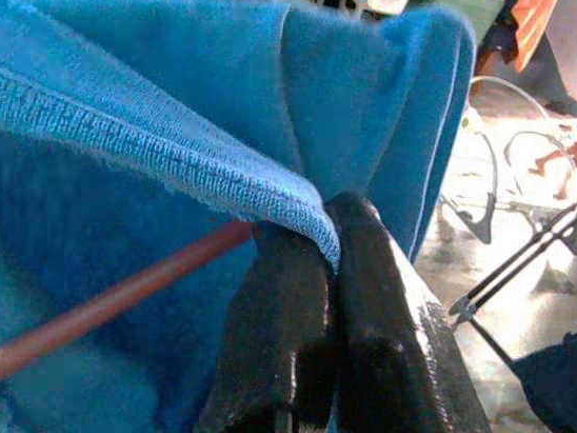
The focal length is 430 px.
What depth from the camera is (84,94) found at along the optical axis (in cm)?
7.2

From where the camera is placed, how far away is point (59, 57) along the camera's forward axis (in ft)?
0.241

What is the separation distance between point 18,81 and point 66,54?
1.0 centimetres

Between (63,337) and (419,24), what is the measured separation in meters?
0.122

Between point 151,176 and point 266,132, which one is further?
point 266,132

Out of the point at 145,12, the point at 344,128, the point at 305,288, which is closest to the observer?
the point at 305,288

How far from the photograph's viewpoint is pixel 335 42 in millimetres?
107

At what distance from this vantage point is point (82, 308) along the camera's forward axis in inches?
3.99

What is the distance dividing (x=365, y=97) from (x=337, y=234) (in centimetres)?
5.6

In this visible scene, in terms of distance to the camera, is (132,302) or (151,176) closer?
(151,176)

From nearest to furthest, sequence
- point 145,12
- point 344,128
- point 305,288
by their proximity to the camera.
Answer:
1. point 305,288
2. point 145,12
3. point 344,128

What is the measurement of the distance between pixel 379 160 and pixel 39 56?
0.289 ft

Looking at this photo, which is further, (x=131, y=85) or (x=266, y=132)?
(x=266, y=132)

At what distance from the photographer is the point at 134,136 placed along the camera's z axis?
0.070 m

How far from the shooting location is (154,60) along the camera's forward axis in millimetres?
96

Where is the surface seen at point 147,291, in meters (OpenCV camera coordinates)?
(-0.032, 0.017, 0.099)

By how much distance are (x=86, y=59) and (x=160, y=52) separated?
2.2 centimetres

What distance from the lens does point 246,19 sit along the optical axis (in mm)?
97

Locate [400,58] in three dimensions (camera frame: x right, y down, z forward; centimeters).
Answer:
(3.1, -4.3, 11.6)

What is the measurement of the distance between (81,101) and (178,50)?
0.033 metres

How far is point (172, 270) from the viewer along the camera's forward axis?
3.80 inches

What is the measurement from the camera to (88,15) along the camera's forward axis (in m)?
0.089

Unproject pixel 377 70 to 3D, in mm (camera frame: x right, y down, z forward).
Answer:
(24, -40, 115)
